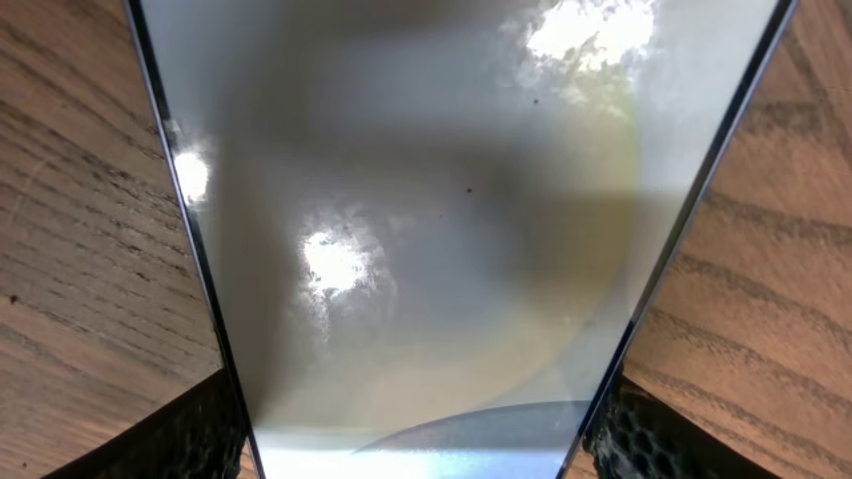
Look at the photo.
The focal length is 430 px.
With depth held fixed, what translation aligns the gripper with the phone? [mm] Return JSON. Positive means right and down.
=> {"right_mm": 4, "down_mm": -54}
